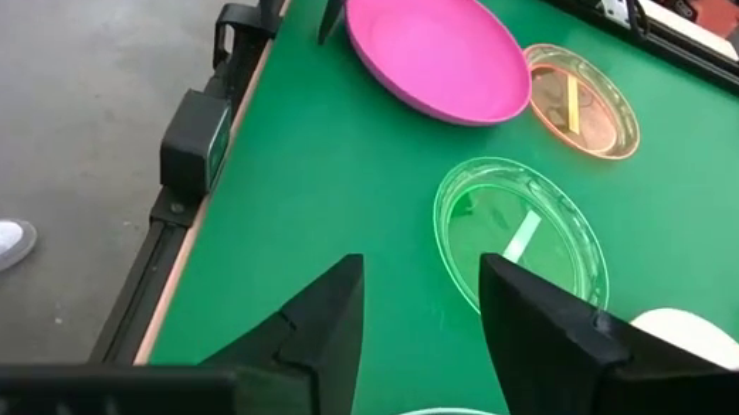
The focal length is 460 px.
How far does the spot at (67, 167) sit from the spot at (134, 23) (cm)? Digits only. 55.7
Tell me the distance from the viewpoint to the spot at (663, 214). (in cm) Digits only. 44.7
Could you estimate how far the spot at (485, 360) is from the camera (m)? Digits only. 0.296
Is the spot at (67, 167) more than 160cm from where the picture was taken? no
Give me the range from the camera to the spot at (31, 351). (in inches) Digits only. 36.3
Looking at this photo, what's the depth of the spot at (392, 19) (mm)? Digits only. 428
